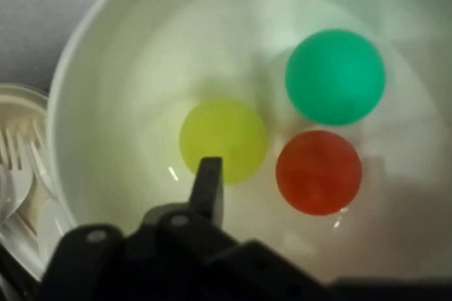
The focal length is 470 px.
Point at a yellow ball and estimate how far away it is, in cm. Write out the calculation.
Position in the image: (224, 133)
Endpoints: (182, 124), (266, 153)
Apparent size = √((266 - 182)² + (153 - 124)²) = 89 px
Physical size ≈ 4.0 cm
Depth = focal length × physical size / apparent size = 470 × 4.0 / 89 = 21.1 cm
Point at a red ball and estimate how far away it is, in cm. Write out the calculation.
Position in the image: (318, 174)
Endpoints: (275, 173), (362, 173)
Apparent size = 362 - 275 = 87 px
Physical size ≈ 3.8 cm
Depth = focal length × physical size / apparent size = 470 × 3.8 / 87 = 20.5 cm
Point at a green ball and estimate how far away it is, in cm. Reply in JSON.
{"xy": [335, 77], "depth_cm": 19.3}
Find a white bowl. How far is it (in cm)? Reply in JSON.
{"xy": [152, 7], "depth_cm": 17.7}
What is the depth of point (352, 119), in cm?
20.0
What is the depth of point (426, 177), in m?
0.217
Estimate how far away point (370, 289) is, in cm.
9.4
